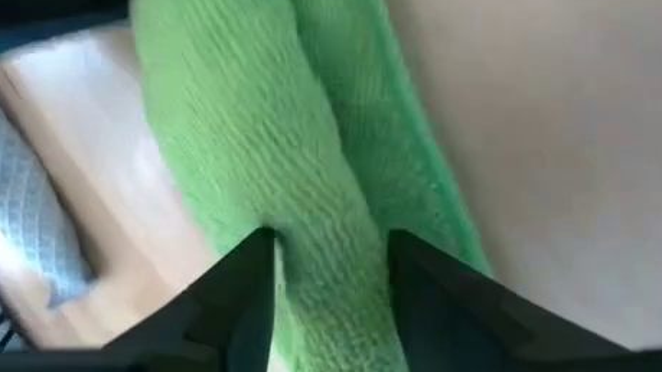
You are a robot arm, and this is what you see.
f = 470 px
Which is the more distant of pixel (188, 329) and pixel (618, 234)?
That's pixel (618, 234).
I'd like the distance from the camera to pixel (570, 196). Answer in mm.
97 mm.
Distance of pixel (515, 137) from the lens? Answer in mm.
Depth: 98 mm.
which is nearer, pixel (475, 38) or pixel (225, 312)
Pixel (225, 312) is nearer.
